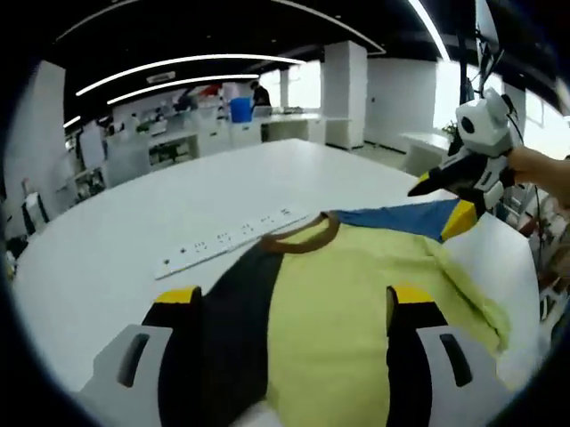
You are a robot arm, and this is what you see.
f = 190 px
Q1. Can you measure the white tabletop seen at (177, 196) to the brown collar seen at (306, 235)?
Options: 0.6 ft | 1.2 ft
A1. 1.2 ft

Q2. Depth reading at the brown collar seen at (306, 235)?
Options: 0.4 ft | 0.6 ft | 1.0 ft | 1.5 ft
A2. 1.0 ft

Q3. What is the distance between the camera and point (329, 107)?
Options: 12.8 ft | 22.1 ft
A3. 12.8 ft

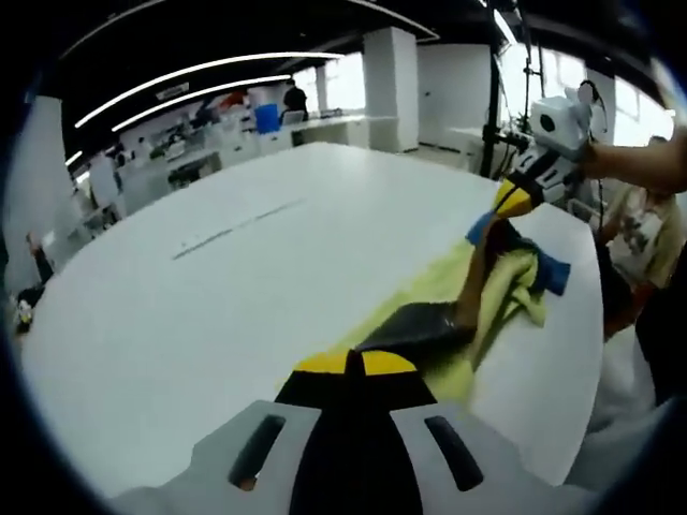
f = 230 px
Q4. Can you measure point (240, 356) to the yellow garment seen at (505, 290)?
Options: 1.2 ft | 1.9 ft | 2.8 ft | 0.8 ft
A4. 0.8 ft

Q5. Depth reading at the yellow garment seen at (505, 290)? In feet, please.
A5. 0.6 ft.

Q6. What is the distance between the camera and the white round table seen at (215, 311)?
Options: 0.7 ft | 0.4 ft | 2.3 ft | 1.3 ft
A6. 0.7 ft

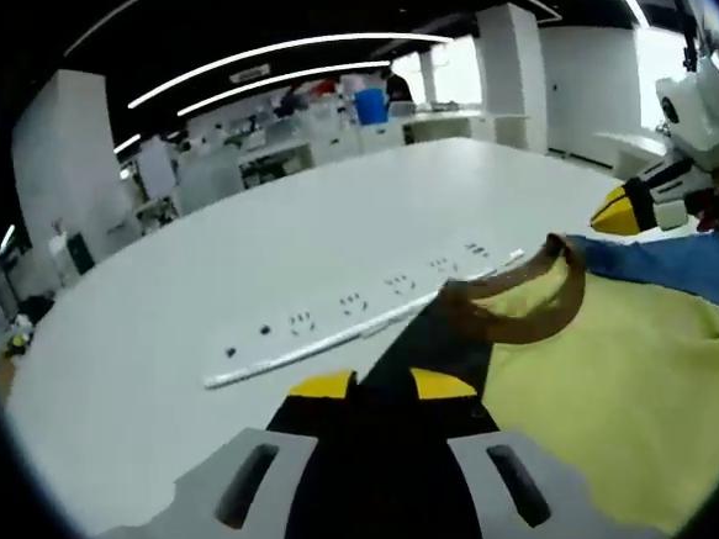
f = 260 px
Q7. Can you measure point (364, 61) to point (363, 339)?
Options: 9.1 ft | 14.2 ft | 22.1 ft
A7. 22.1 ft

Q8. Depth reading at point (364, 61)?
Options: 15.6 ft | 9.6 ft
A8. 15.6 ft

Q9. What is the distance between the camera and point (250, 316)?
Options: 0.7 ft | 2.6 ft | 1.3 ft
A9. 0.7 ft

